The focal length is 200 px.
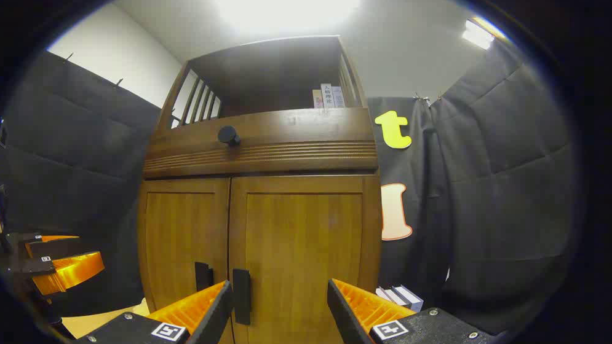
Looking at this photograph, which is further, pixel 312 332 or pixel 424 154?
pixel 424 154

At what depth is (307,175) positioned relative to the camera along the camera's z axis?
1.125ft

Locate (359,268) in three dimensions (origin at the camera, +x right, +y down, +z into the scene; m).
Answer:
(0.096, 0.179, 0.287)

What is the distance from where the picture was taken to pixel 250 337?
10.23 inches

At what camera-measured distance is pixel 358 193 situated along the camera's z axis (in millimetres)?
326

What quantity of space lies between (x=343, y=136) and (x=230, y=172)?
0.228 m

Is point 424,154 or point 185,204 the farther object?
point 424,154

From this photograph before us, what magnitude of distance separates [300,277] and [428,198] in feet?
2.516

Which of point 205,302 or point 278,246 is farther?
point 278,246

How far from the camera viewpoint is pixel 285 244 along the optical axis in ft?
1.029

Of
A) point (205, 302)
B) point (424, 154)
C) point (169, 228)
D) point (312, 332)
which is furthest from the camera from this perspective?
point (424, 154)

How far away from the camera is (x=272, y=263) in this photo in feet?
1.002

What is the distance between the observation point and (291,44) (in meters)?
0.615

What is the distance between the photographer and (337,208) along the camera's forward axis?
1.058ft

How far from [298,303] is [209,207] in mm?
269

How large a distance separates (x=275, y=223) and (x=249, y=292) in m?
0.154

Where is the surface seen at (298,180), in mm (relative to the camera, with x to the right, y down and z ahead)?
(-14, 17, 342)

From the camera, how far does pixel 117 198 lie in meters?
0.836

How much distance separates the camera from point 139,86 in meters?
1.104

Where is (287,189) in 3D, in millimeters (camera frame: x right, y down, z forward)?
(-32, 34, 339)

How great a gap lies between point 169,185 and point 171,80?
197.3 centimetres

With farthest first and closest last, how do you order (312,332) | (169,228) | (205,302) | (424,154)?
(424,154)
(169,228)
(312,332)
(205,302)

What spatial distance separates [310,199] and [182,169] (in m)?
0.287
